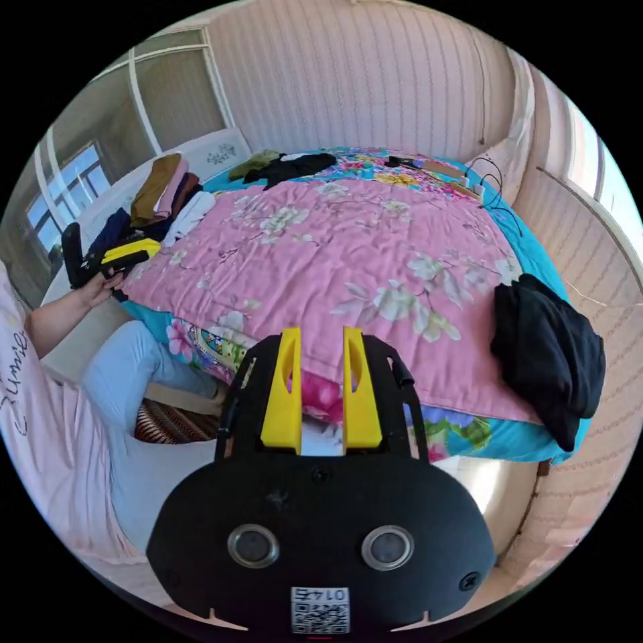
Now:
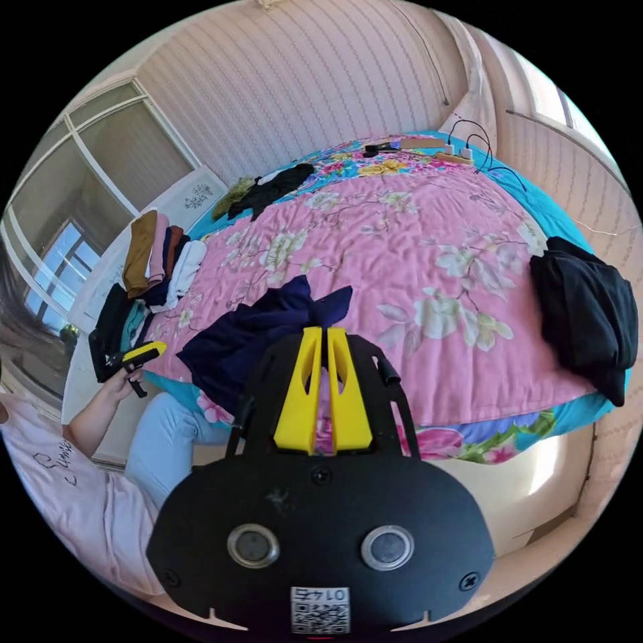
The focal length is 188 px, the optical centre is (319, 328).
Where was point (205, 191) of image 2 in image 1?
[229, 151]
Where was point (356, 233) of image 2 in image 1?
[350, 224]
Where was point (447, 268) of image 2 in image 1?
[415, 270]
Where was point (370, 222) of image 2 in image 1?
[364, 218]
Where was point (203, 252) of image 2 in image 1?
[211, 205]
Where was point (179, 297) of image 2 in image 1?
[177, 238]
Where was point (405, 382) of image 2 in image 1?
hidden
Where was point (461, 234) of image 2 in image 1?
[440, 249]
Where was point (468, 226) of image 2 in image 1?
[450, 245]
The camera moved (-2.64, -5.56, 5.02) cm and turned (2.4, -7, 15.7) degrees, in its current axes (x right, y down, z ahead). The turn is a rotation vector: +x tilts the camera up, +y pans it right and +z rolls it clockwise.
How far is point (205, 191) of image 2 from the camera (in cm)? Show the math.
Match in image 1: (229, 151)
Lens distortion: too large to triangulate
Estimated depth ≈ 139.0 cm
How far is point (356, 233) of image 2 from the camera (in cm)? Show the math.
Match in image 1: (350, 224)
Lens distortion: too large to triangulate
Estimated depth ≈ 42.8 cm
